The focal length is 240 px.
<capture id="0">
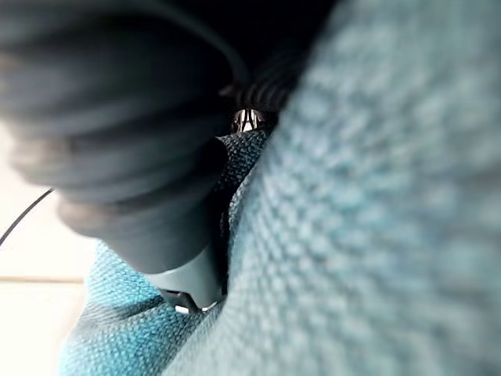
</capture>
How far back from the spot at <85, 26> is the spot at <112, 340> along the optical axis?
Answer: 5.7 cm
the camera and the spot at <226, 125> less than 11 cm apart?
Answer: yes
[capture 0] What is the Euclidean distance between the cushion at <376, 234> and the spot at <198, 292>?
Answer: 6.4 cm
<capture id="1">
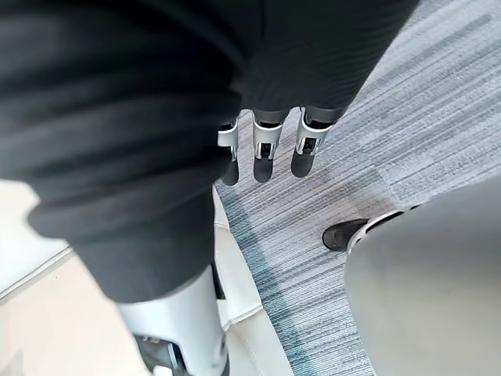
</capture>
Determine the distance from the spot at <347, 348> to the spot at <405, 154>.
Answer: 44.1 cm
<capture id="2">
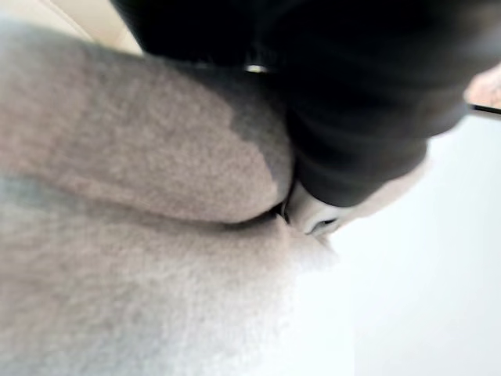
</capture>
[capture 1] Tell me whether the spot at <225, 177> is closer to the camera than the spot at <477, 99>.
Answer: yes
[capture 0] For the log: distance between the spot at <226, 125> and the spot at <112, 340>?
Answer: 9.0 cm
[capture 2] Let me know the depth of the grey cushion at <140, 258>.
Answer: 6.4 cm
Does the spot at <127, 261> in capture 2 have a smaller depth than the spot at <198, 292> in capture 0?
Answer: yes
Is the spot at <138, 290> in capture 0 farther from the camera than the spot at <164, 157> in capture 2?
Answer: yes
